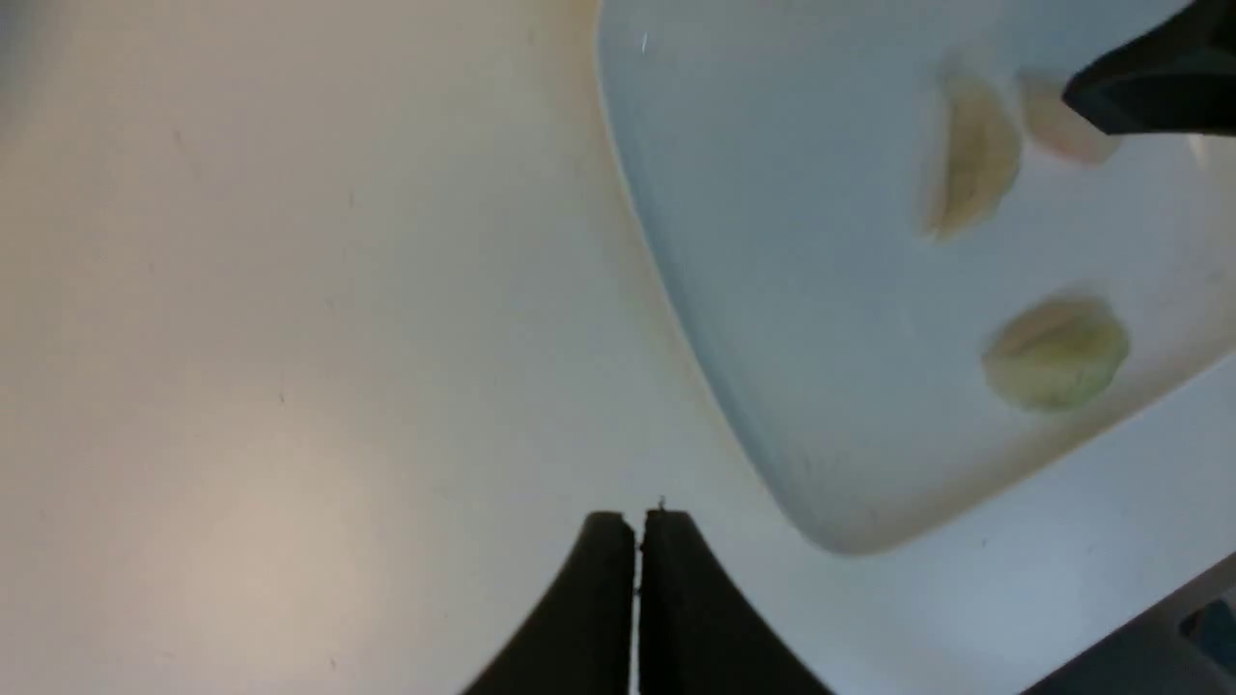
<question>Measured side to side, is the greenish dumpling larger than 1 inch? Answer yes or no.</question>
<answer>Yes.</answer>
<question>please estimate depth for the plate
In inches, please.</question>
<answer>Approx. 13.1 inches.</answer>
